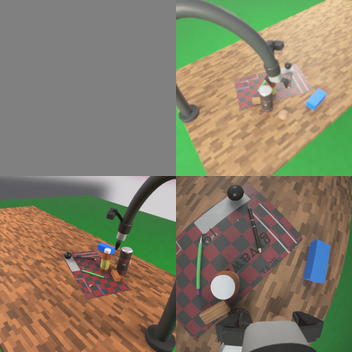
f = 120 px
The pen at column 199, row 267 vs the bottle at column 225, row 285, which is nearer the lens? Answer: The bottle.
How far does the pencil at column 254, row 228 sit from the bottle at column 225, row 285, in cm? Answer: Approximately 16.2 centimetres.
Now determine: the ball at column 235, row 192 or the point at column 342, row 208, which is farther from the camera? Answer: The point at column 342, row 208.
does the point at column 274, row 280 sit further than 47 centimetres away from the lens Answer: Nope.
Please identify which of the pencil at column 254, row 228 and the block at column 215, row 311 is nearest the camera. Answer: The block.
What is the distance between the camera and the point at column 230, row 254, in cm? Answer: Approximately 25.3 centimetres.
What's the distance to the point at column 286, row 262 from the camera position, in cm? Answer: Approximately 27.9 centimetres.
